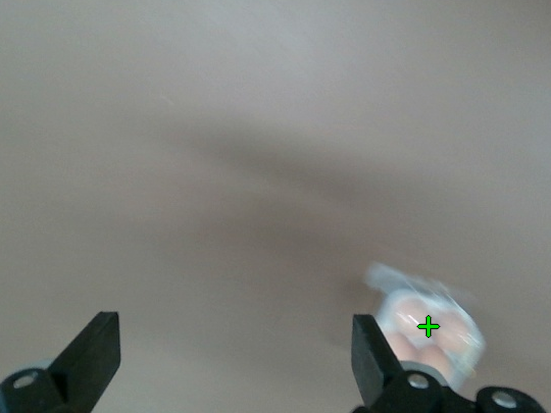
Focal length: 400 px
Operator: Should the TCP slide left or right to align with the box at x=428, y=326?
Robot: From what I can see, right.
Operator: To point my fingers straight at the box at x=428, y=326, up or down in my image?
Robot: Go down.
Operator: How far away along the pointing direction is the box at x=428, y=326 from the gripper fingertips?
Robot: Looks like 263 mm.
